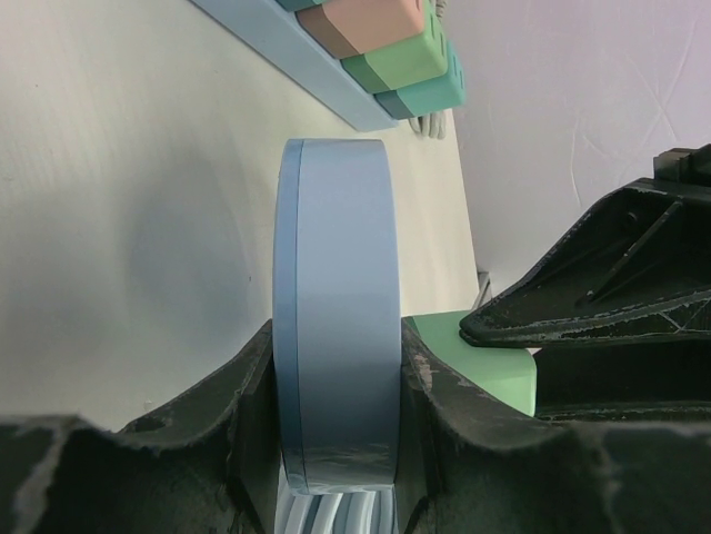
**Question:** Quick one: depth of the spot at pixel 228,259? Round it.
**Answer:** Roughly 19 cm.

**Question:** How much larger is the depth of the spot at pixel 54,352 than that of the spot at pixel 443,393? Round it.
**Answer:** Close to 4 cm.

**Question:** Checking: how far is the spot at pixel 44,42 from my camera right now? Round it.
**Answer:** 13 cm.

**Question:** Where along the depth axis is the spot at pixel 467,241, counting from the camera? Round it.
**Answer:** The depth is 62 cm.

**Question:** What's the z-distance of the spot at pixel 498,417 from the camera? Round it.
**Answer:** 8 cm, roughly.

